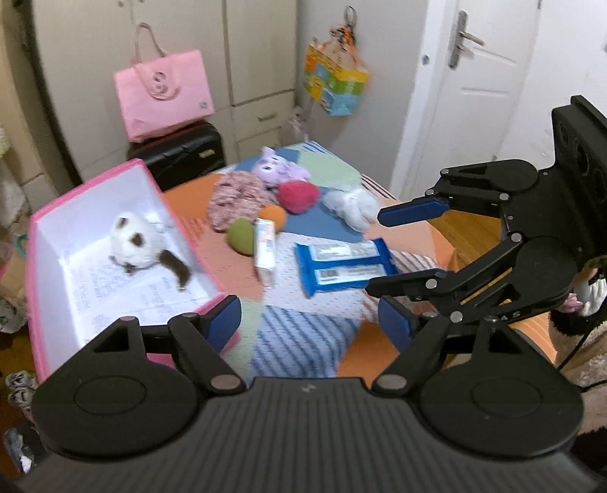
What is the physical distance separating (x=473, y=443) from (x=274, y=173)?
470 millimetres

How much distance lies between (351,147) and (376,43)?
47.3cm

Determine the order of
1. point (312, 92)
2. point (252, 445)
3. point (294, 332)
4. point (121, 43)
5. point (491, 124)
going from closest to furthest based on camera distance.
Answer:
point (252, 445) < point (294, 332) < point (121, 43) < point (312, 92) < point (491, 124)

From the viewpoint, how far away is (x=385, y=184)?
1081 mm

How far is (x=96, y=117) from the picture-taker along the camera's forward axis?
0.741 m

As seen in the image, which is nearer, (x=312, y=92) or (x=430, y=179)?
(x=312, y=92)

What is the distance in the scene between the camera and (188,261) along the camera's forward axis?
1.131 feet

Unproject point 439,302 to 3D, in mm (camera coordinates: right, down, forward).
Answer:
(73, 37, 139)

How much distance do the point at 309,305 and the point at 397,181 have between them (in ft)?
2.806

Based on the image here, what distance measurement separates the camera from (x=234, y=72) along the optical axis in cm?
101.8

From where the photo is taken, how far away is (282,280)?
0.369 metres

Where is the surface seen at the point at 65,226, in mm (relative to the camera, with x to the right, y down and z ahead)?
(-376, -11, 322)

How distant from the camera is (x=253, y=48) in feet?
3.271

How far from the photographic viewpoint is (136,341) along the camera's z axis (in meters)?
0.072

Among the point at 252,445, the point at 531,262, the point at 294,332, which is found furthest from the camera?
the point at 294,332

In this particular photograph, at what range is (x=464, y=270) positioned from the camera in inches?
5.42

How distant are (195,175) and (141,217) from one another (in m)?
0.648

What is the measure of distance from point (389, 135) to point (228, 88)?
0.689 meters

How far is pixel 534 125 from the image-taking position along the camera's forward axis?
1132 millimetres

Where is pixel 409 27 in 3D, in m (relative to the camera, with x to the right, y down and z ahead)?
(0.318, -0.636, 0.656)

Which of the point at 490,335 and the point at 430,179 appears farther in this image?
the point at 430,179

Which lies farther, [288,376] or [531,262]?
[288,376]

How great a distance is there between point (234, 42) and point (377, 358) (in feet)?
3.838
